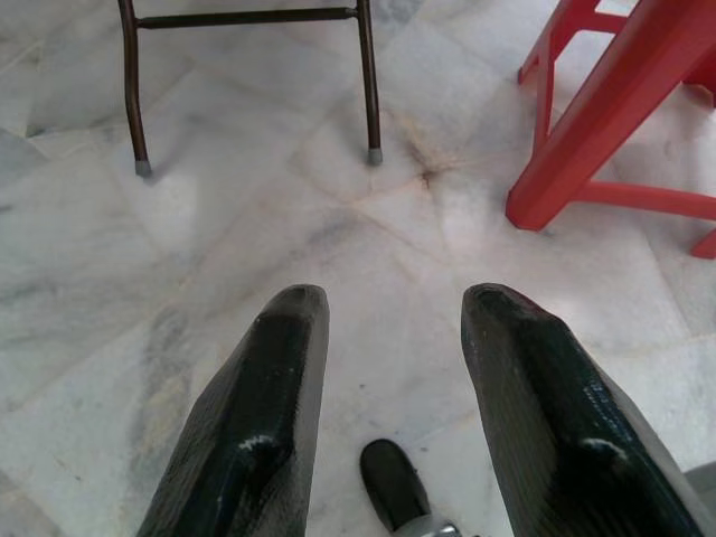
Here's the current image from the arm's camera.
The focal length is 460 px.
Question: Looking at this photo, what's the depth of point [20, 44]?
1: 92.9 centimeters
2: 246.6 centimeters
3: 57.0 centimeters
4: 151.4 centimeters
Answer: 1

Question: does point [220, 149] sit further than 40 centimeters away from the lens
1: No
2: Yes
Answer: 2

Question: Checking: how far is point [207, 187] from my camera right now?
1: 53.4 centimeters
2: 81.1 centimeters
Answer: 2

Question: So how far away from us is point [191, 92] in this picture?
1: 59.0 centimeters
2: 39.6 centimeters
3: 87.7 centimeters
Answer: 3

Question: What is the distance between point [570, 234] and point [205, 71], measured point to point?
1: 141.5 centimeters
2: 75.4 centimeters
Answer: 2

